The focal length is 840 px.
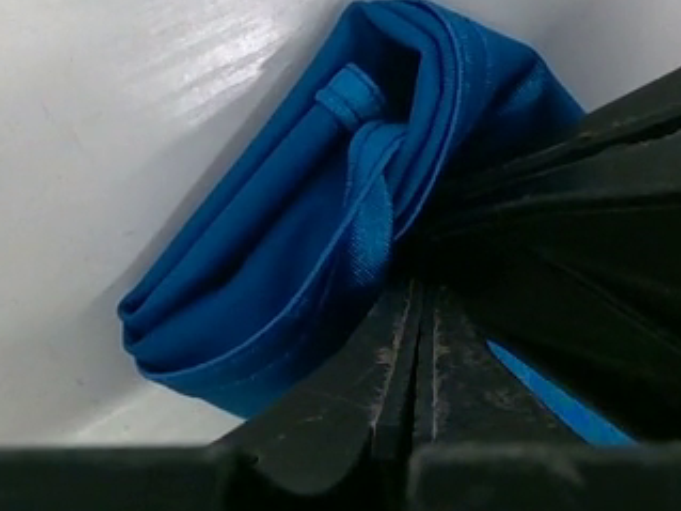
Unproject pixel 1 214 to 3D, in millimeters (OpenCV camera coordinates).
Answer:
(-52, -7, 137)

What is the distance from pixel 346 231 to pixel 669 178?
0.170ft

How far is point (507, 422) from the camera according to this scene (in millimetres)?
82

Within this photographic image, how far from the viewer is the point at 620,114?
0.132 m

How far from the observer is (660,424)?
0.452 feet

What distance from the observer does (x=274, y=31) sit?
0.144 metres

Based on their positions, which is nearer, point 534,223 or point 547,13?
point 534,223

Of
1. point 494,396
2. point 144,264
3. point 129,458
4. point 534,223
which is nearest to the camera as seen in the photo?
point 129,458

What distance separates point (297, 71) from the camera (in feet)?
0.489

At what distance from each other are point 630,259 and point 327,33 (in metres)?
0.067

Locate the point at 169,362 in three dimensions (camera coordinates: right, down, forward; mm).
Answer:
(-28, 18, 146)

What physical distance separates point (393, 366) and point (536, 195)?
4.3 cm

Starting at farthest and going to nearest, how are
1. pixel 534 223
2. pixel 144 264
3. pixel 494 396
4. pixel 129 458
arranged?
pixel 144 264 > pixel 534 223 > pixel 494 396 > pixel 129 458

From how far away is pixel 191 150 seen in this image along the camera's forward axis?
146 millimetres

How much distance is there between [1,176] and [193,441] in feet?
0.208

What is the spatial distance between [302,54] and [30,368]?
0.230 ft

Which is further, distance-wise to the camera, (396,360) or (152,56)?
(152,56)

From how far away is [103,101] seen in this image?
0.137 m

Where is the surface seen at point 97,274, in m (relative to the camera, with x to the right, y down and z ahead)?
(-0.040, 0.003, 0.148)

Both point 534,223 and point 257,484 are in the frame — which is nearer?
point 257,484

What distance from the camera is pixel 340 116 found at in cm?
14.1

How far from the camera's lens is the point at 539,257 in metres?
0.132
